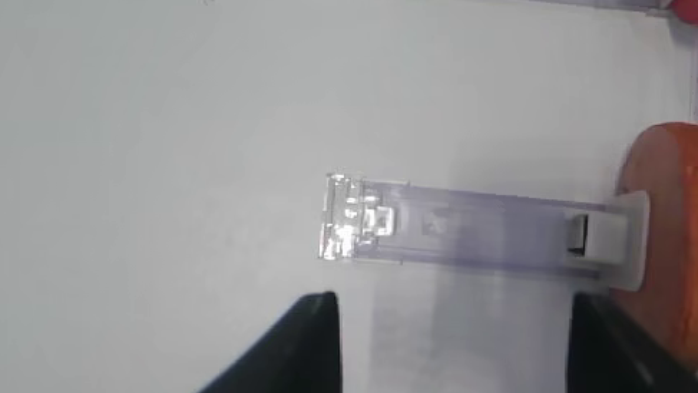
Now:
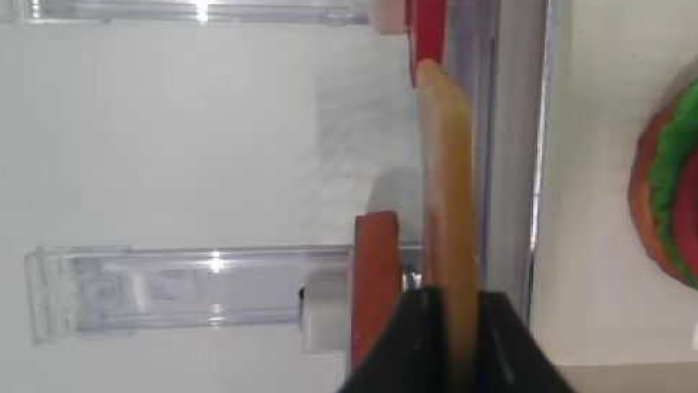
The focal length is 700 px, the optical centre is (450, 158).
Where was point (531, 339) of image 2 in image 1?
on the gripper
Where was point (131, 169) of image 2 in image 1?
[423, 111]
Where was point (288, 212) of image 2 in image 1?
[550, 165]
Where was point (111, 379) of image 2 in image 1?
[370, 310]
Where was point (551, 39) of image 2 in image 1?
out of view
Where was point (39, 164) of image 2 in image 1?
[351, 98]
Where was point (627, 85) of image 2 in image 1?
out of view
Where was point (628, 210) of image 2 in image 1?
out of view
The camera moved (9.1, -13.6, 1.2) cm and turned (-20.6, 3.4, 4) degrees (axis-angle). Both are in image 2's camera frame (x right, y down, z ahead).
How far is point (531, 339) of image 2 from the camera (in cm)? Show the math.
Match in image 1: it moves with the camera, so can't triangulate
Depth ≈ 9.8 cm
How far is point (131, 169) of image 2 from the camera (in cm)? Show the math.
Match in image 1: (423, 111)
Lens distortion: small
With the camera's turn undone = (423, 111) rotated by (20.6, -3.4, -4) degrees = (363, -157)
Shift in y = -157 − 169 = -326 px
Pixels from centre = -157 − 158 = -315 px
Depth = (focal length × move down − pixels from centre × move ahead) / shift = (700 × (-13.6) − (-315) × 1.2) / (-326) = (-9520 − (-378)) / (-326) = -9142 / (-326) = 28.0 cm
